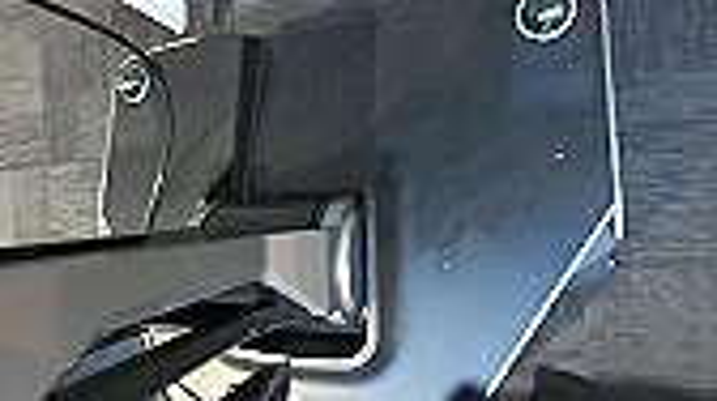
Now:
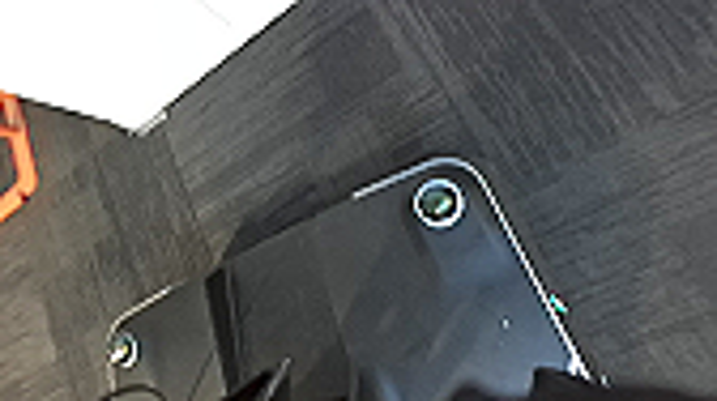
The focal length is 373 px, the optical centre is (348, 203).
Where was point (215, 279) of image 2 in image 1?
[253, 43]
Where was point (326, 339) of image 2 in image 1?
[355, 132]
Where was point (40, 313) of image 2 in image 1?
[34, 60]
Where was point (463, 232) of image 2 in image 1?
[557, 51]
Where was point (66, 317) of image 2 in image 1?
[61, 73]
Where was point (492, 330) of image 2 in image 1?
[543, 158]
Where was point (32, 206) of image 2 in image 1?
out of view
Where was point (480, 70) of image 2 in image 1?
out of view
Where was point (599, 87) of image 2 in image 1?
out of view
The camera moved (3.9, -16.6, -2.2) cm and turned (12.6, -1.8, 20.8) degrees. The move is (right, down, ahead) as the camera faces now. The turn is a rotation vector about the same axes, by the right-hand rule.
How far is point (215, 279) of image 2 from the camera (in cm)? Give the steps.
Same point in image 1: (253, 43)
Lens distortion: small
Corrected for the turn = (253, 43) rotated by (-12.6, 1.8, -20.8) degrees = (237, 171)
Shift in y = 171 - 279 = -108 px
Pixels from centre = 171 - 203 = -32 px
Depth = (focal length * move down - pixels from centre * move ahead) / shift = (373 * (-16.6) - (-32) * (-2.2)) / (-108) = (-6191.8 - 70.4) / (-108) = -6262.2 / (-108) = 58.0 cm
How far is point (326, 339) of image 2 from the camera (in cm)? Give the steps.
Same point in image 1: (355, 132)
Lens distortion: small
Corrected for the turn = (355, 132) rotated by (-12.6, 1.8, -20.8) degrees = (356, 213)
Shift in y = 213 - 339 = -126 px
Pixels from centre = 213 - 203 = 10 px
Depth = (focal length * move down - pixels from centre * move ahead) / shift = (373 * (-16.6) - 10 * (-2.2)) / (-126) = (-6191.8 - (-22)) / (-126) = -6169.8 / (-126) = 49.0 cm
